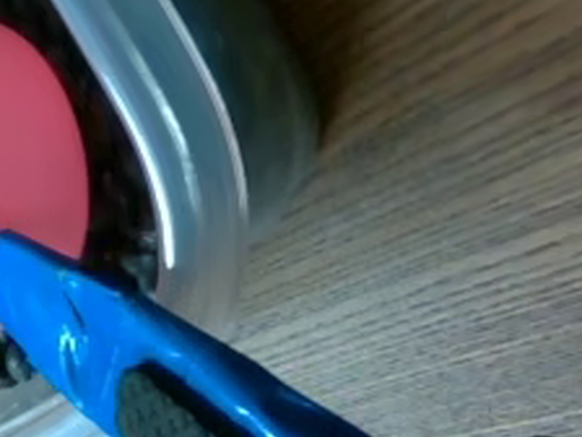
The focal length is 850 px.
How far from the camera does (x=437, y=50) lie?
17.0cm

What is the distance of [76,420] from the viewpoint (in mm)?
150

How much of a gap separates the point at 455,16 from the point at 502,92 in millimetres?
16

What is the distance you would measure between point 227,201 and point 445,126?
68 millimetres

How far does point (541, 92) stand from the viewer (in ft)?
0.538

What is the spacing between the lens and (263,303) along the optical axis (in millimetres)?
210

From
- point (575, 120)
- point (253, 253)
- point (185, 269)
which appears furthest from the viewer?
point (253, 253)

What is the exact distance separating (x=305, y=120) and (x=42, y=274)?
0.065 metres

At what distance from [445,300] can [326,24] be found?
62mm

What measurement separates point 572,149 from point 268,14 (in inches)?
2.40

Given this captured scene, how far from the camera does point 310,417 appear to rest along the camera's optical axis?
0.326 ft

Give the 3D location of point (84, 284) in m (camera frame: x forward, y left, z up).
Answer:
(0.119, 0.030, -0.010)

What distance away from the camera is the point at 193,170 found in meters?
0.118

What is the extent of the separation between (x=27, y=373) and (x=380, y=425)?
8.5 cm

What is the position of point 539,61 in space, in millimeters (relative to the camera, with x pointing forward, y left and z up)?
(162, -43, 28)

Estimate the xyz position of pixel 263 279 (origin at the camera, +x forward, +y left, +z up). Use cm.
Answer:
(20.7, 0.7, -1.5)

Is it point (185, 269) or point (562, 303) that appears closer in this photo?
point (185, 269)

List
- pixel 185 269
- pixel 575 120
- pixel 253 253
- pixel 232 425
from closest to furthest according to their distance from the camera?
pixel 232 425 < pixel 185 269 < pixel 575 120 < pixel 253 253

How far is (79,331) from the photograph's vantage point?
12.1 cm

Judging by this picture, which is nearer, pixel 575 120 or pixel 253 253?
pixel 575 120

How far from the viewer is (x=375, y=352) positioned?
0.654ft

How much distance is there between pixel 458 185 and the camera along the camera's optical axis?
6.98 inches
